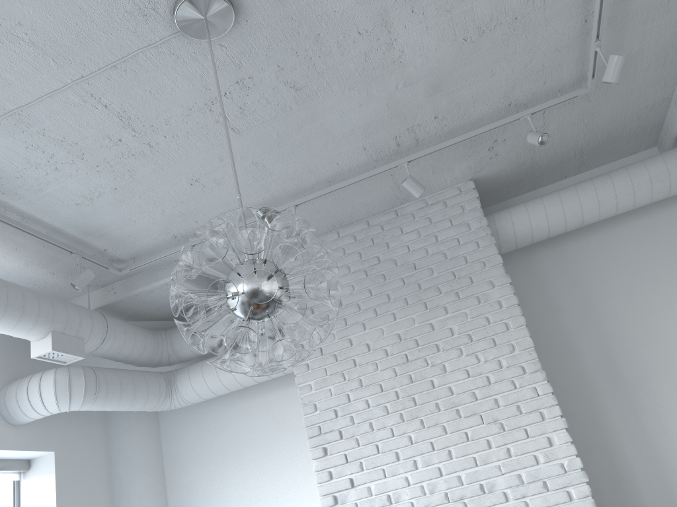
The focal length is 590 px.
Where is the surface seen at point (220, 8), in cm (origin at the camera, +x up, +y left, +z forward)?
(100, 48, 240)

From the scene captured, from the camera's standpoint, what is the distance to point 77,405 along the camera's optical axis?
160 inches

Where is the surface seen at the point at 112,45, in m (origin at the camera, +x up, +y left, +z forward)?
(0.88, 0.96, 2.48)

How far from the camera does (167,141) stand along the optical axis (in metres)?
3.13

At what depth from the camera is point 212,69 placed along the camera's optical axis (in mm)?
2740

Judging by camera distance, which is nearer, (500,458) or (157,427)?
(500,458)

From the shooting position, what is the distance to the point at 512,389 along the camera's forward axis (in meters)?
3.74

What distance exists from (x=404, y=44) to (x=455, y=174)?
4.86ft

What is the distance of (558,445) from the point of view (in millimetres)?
3559

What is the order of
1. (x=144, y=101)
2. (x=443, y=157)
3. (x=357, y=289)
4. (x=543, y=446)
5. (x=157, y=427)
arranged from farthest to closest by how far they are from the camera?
1. (x=157, y=427)
2. (x=357, y=289)
3. (x=443, y=157)
4. (x=543, y=446)
5. (x=144, y=101)

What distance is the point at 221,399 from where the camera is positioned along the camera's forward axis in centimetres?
503

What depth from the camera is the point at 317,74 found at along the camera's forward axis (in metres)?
2.94

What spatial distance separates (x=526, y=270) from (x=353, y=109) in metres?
2.10

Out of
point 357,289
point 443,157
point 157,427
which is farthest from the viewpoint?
point 157,427

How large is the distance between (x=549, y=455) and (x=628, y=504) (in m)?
0.80

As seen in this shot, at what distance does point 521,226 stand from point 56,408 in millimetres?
3474

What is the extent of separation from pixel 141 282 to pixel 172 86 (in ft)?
6.67

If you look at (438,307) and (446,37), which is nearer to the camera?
(446,37)

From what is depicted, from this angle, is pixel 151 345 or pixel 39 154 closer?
pixel 39 154

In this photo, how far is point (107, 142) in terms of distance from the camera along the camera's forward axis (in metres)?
3.02

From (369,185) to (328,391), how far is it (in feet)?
4.83

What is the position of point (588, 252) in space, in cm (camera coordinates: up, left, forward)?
(1, -189, 444)

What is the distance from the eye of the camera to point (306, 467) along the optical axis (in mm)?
4599
